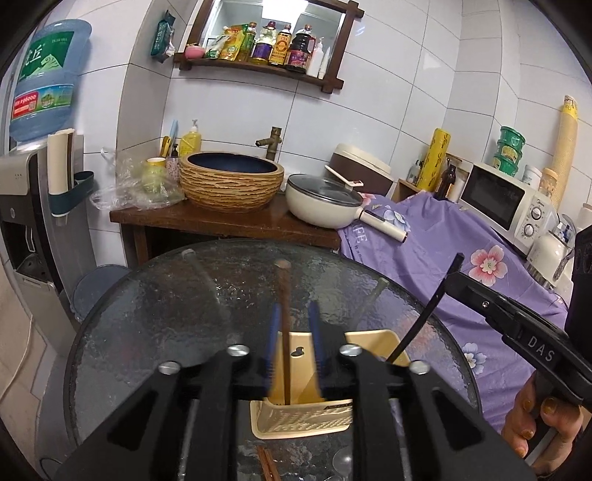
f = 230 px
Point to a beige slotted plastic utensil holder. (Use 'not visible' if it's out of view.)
(300, 418)
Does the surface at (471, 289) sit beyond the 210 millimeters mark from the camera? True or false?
false
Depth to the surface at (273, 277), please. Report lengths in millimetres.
504 millimeters or so.
